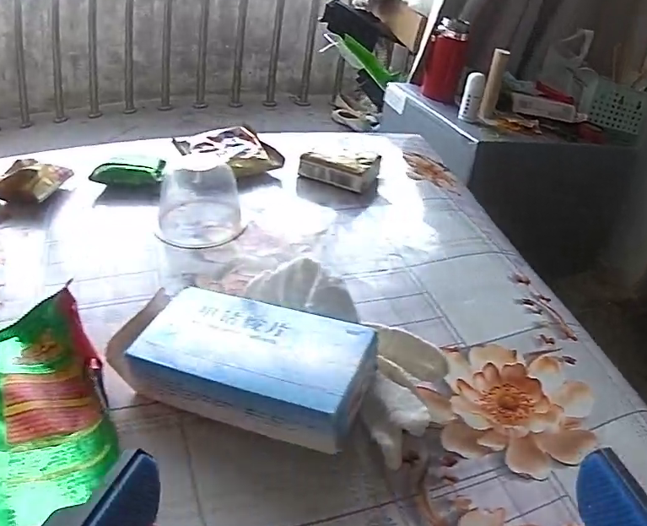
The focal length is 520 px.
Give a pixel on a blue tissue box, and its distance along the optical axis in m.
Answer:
(252, 366), 0.263 m

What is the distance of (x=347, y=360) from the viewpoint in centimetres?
26.6

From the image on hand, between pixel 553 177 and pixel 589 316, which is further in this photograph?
pixel 589 316

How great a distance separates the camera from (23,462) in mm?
229

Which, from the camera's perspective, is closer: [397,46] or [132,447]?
[132,447]

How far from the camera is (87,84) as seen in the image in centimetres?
184.4

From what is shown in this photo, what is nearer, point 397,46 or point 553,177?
point 553,177

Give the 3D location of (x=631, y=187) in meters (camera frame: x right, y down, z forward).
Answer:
(0.841, -0.229, 1.246)

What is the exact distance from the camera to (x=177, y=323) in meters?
0.294

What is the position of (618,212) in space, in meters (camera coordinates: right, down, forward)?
(0.799, -0.155, 1.253)

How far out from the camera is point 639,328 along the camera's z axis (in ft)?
3.817

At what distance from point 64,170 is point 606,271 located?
4.598 feet

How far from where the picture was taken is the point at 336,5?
152.8 centimetres

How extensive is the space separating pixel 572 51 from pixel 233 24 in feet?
4.348

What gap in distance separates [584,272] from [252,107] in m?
1.445

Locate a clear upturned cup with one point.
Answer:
(196,206)

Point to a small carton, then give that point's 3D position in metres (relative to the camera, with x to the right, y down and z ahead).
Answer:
(338, 165), at (0.014, -0.097, 0.513)

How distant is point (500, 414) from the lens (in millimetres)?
306

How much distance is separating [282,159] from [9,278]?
0.292m

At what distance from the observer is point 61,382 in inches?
11.17
